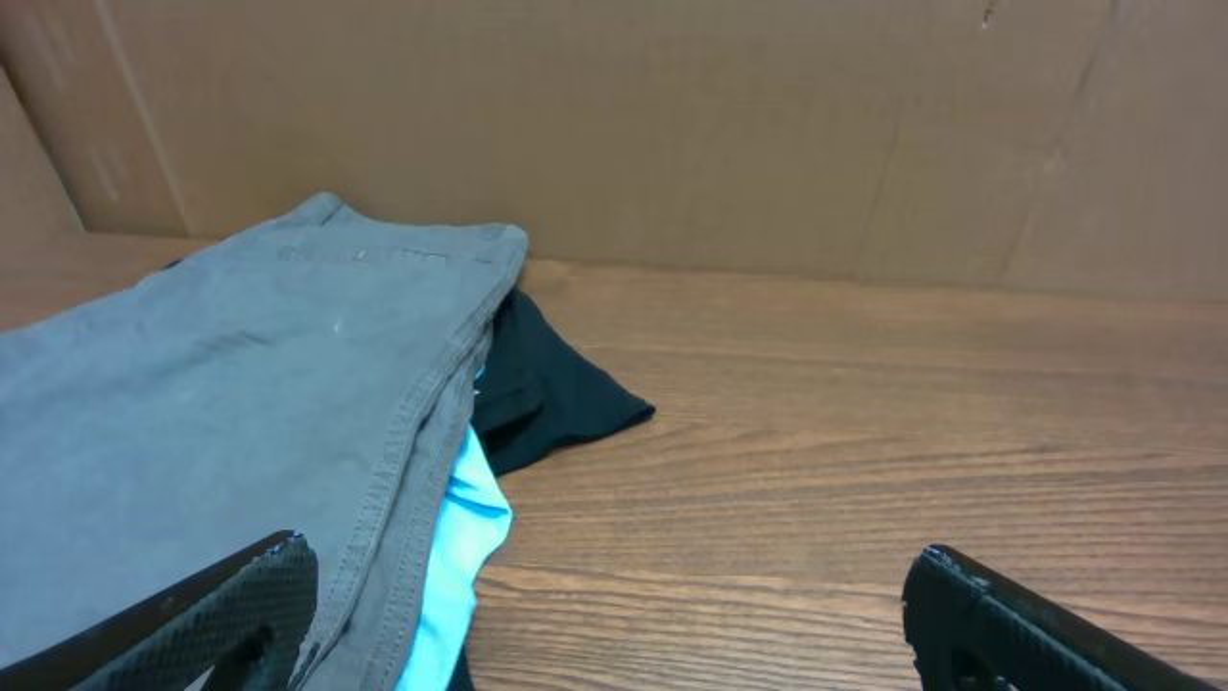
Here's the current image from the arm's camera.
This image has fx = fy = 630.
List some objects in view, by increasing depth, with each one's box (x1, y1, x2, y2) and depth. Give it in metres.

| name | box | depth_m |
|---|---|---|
| light blue cloth | [397, 426, 512, 691] | 0.313 |
| gray cloth | [0, 194, 526, 689] | 0.345 |
| black cloth | [449, 288, 654, 691] | 0.399 |

